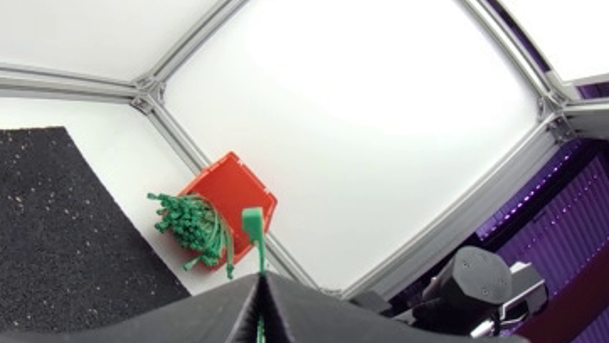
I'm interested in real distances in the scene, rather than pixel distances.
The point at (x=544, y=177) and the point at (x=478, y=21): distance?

227.8 centimeters

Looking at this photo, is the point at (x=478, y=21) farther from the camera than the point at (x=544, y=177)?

nope

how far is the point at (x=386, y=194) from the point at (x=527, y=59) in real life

47.6 centimeters

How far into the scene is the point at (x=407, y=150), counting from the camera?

85.0 centimeters

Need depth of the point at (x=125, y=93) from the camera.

77.9 centimeters

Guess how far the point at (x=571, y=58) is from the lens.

62.5 centimeters

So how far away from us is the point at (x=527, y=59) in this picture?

76.6 centimeters

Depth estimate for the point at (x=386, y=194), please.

86.8 centimeters

